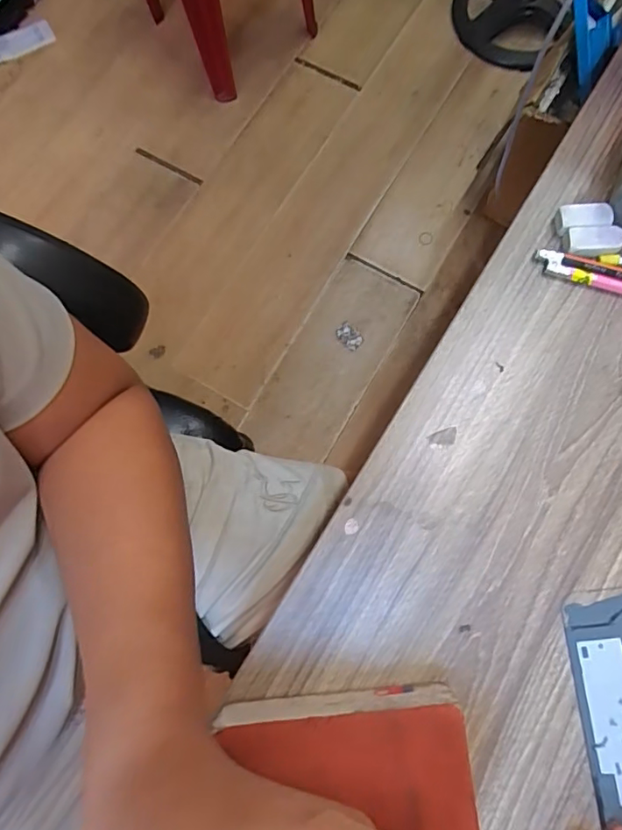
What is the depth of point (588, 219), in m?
0.317
